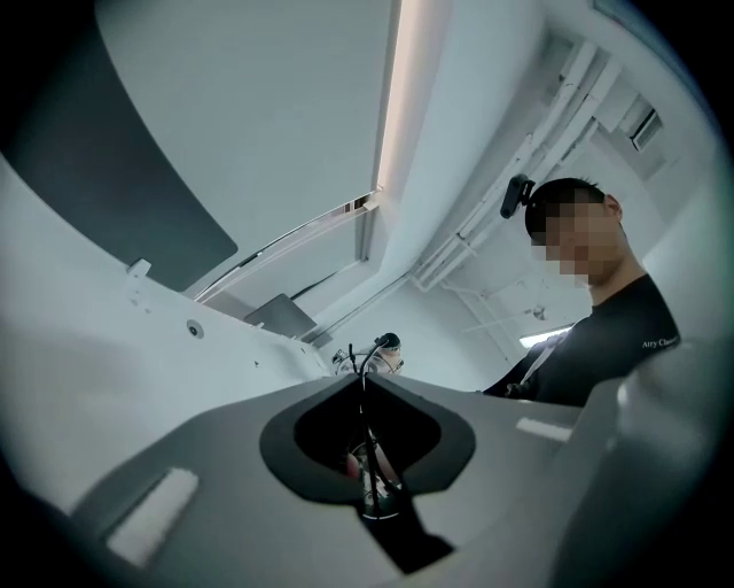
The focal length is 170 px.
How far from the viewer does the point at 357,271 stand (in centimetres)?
160.7

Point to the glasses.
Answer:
(365, 373)

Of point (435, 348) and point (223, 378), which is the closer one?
point (223, 378)

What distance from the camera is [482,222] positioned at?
139.7 cm

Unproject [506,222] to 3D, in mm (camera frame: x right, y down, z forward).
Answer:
(1490, -724, 1409)

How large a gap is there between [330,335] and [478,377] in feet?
7.36

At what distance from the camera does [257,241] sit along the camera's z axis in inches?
26.70

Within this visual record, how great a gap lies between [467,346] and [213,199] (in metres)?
2.98

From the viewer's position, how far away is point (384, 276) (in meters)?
1.89

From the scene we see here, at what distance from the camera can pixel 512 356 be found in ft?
6.87

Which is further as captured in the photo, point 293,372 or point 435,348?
point 435,348

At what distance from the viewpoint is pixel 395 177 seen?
77.3cm

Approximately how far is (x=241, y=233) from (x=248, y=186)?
200 mm

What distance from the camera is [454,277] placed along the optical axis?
2442 millimetres

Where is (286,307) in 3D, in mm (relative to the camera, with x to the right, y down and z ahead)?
(-403, 79, 885)

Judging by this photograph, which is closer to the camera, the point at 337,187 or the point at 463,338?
the point at 337,187

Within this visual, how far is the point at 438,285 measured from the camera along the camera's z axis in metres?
2.59

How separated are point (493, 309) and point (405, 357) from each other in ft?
4.78
